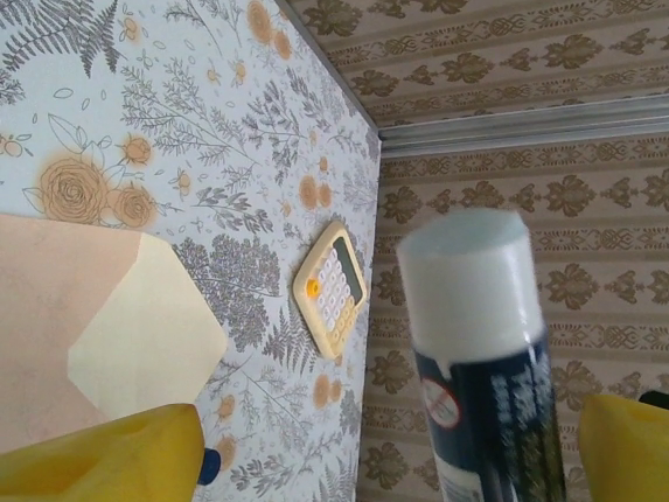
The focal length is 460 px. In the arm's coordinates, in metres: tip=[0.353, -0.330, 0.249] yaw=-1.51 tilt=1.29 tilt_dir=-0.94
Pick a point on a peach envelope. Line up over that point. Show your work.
Peach envelope: pixel (112, 335)
Where the gripper would land: (386, 421)
Offset right in the image ≈ 0.125 m (measured in the arm's xy plane; from this camera angle, the point appears left of the landing spot)
Offset up in the image ≈ 0.004 m
Image right, in the arm's axes = (cos(yaw), sin(yaw)) = (cos(-1.51), sin(-1.51)) = (0.061, -0.998)
Image up, in the arm's axes = (-sin(yaw), cos(yaw)) = (0.998, 0.061)
Move = offset right × image right + offset up × image up = 0.125 × (0.061, -0.998) + 0.004 × (0.998, 0.061) = (0.012, -0.125) m
New position = tip + move = (0.353, -0.330) + (0.012, -0.125) = (0.365, -0.455) m
Length of the move = √(0.012² + (-0.125)²) = 0.126 m
Lined up before the move (within 0.02 m)? 0.126 ≥ 0.02, so no
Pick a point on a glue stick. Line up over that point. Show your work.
Glue stick: pixel (479, 330)
Where the gripper would land: (386, 421)
Offset right in the image ≈ -0.018 m (measured in the arm's xy plane; from this camera angle, the point appears right of the landing spot)
Offset up in the image ≈ 0.020 m
Image right, in the arm's axes = (cos(yaw), sin(yaw)) = (cos(-1.51), sin(-1.51)) = (0.061, -0.998)
Image up, in the arm's axes = (-sin(yaw), cos(yaw)) = (0.998, 0.061)
Move = offset right × image right + offset up × image up = -0.018 × (0.061, -0.998) + 0.020 × (0.998, 0.061) = (0.019, 0.019) m
New position = tip + move = (0.353, -0.330) + (0.019, 0.019) = (0.372, -0.311) m
Length of the move = √(0.019² + 0.019²) = 0.027 m
Lined up before the move (within 0.02 m)? 0.027 ≥ 0.02, so no
